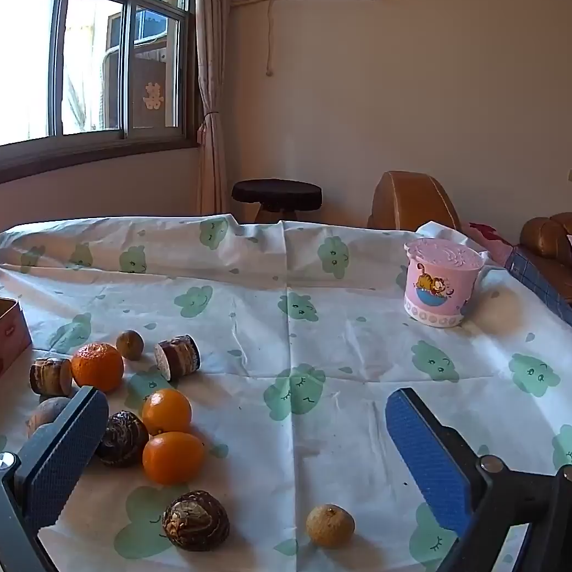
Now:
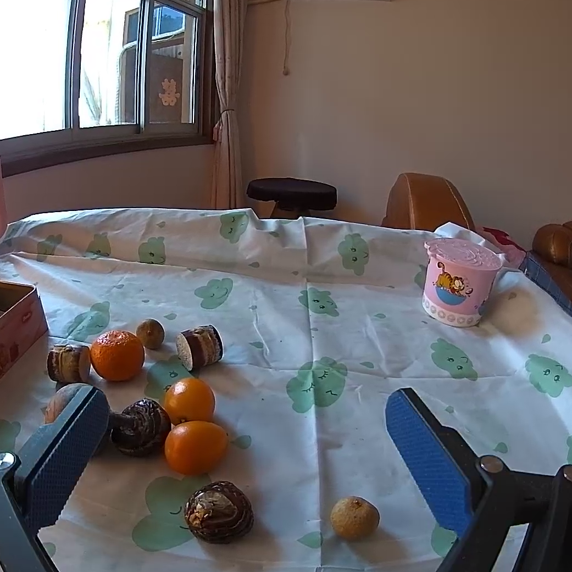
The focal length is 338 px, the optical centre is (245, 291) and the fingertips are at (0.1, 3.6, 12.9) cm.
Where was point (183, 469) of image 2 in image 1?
[161, 479]
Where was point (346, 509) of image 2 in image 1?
[321, 517]
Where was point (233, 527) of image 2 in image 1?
[209, 536]
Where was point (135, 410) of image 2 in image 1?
[114, 422]
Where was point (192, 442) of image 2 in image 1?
[168, 452]
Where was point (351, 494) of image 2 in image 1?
[327, 502]
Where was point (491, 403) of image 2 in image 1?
[474, 405]
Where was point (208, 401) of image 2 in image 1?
[185, 411]
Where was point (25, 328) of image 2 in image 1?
[9, 342]
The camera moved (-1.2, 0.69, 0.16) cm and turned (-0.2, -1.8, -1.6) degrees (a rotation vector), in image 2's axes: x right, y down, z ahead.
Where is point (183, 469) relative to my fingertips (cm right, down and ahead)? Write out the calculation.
In image 1: (161, 479)
Lens distortion: too large to triangulate
Depth: about 17.7 cm
Right of the camera: about -3.7 cm
Down from the camera: about 10.5 cm
From the fingertips = (right, down, depth) - fingertips = (-3.7, 10.5, 17.7) - (0.1, 3.6, 12.9) = (-3.8, 6.9, 4.8) cm
Is that point where the fingertips would close? no
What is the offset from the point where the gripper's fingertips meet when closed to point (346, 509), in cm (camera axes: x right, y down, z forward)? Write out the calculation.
In image 1: (321, 517)
Lens distortion: too large to triangulate
Depth: about 14.8 cm
Right of the camera: about 5.4 cm
Down from the camera: about 11.7 cm
From the fingertips = (right, down, depth) - fingertips = (5.4, 11.7, 14.8) - (0.1, 3.6, 12.9) = (5.3, 8.1, 1.9) cm
Is that point where the fingertips would close? no
